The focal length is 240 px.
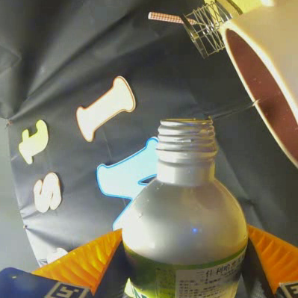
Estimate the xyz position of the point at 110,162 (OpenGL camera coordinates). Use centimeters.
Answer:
(-13.7, -5.5, -84.9)

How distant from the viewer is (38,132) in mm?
1155

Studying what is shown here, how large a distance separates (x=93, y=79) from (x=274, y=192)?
0.834m

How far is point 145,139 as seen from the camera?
2.565ft

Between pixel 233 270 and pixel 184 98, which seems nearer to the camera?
pixel 233 270

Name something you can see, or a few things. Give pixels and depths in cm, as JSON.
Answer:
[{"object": "bottle", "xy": [185, 225], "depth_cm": 9.8}]

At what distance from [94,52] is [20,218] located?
1113 millimetres

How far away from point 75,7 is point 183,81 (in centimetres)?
52.4

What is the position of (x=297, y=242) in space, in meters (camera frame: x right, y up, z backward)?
(0.362, -0.285, -0.497)

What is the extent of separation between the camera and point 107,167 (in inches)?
33.55

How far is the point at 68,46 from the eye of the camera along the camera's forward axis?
92.0 centimetres

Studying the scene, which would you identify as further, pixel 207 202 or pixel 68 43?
pixel 68 43

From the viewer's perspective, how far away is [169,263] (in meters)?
0.096

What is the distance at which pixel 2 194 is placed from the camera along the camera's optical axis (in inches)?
49.27

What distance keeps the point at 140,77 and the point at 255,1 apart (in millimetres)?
619

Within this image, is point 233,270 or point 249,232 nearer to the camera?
point 233,270

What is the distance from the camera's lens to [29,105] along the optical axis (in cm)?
122.1

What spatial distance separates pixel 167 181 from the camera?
110mm
